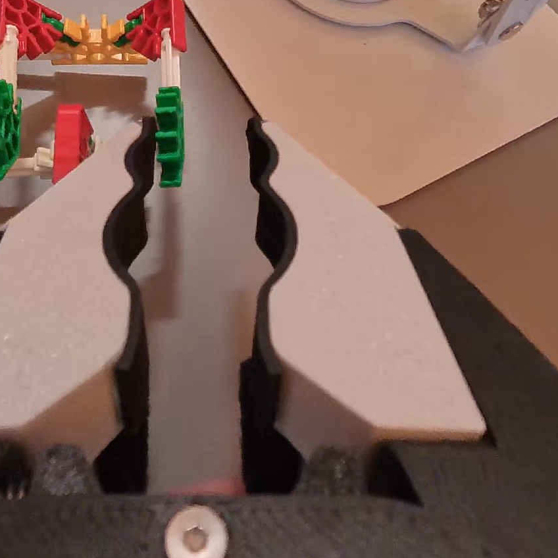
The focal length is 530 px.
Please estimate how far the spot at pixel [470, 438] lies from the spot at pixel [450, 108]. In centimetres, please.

Roughly 19 centimeters in a straight line.

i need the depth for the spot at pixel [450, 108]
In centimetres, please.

Maybe 23 centimeters.

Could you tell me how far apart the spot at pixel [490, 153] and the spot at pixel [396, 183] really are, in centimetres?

It comes to 5 centimeters.

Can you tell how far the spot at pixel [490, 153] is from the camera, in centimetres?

Close to 23 centimeters.

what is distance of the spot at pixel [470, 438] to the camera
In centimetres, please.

Close to 7 centimeters.

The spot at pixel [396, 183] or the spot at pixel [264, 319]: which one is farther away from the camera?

The spot at pixel [396, 183], it's more distant.

